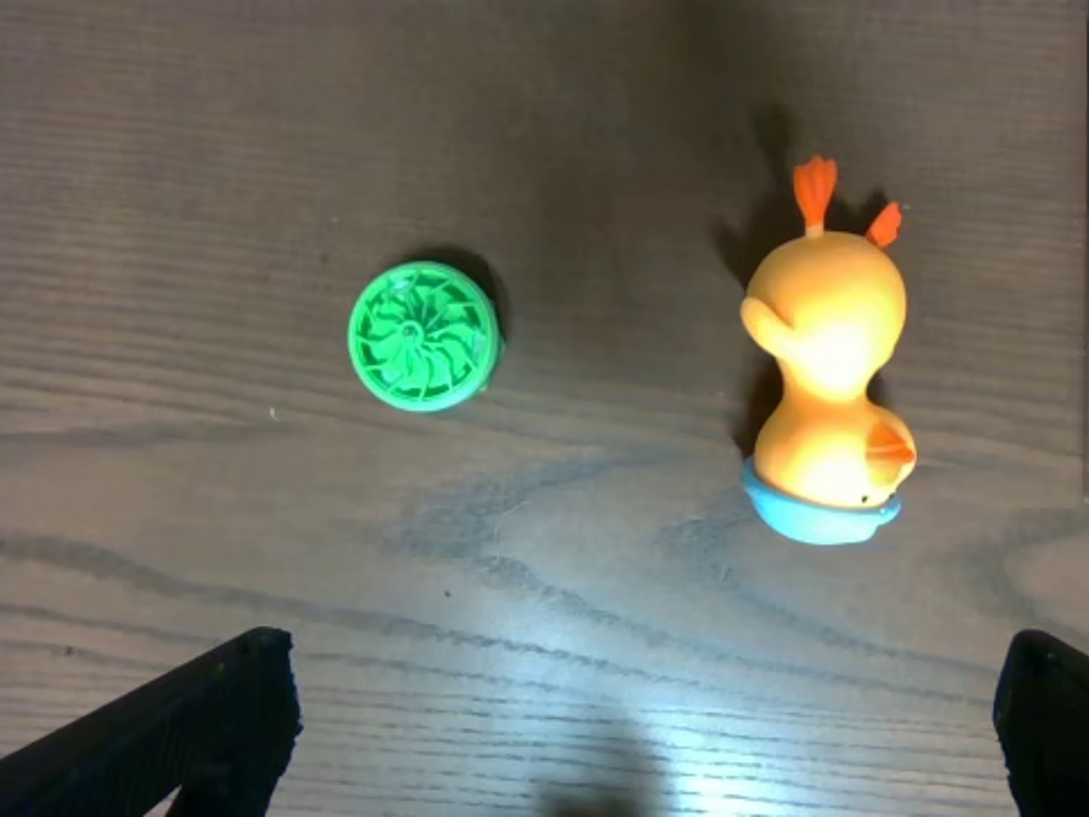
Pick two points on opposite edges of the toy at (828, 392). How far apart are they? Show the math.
Actual size ≈ 12.3 cm
Opposite edges: (825, 159), (830, 543)
Size in the image = √((830 - 825)² + (543 - 159)²) = 384 px
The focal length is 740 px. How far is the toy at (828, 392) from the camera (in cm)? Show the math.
Distance = focal length · actual size / size in the image = 740 · 12.3 / 384 = 23.7 cm
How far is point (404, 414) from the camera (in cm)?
28.0
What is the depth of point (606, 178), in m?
0.279
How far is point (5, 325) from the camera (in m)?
0.279
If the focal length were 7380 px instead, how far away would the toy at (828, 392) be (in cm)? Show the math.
Distance = focal length · actual size / size in the image = 7380 · 12.3 / 384 = 236.4 cm
